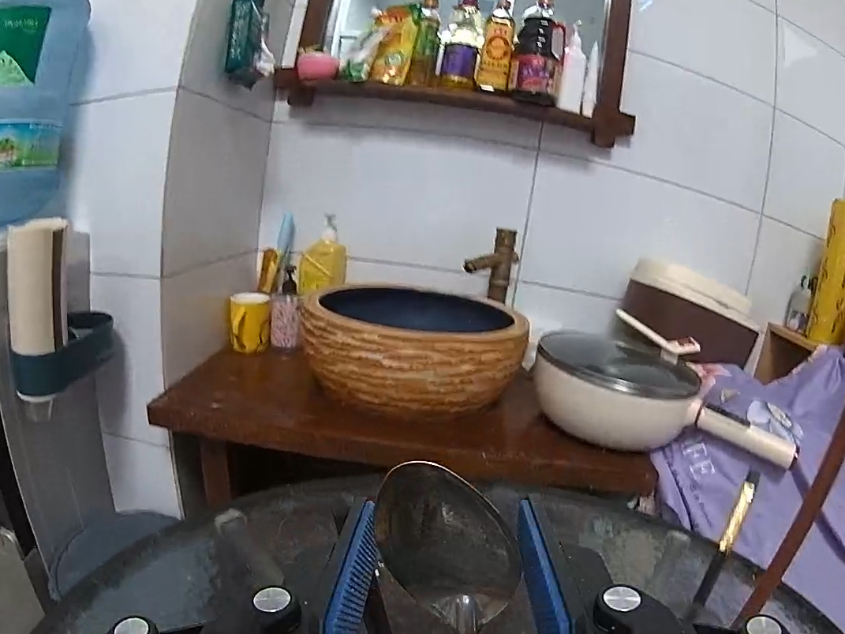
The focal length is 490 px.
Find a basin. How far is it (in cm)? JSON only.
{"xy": [416, 347], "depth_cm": 64.8}
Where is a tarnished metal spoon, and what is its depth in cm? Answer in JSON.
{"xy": [451, 548], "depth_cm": 12.4}
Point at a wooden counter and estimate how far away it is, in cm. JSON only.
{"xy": [262, 406], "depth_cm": 70.7}
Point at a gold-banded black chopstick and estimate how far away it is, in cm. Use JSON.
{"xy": [727, 540], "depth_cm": 18.8}
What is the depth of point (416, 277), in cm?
104.7
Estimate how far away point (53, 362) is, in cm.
48.3
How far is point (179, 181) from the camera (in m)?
0.634
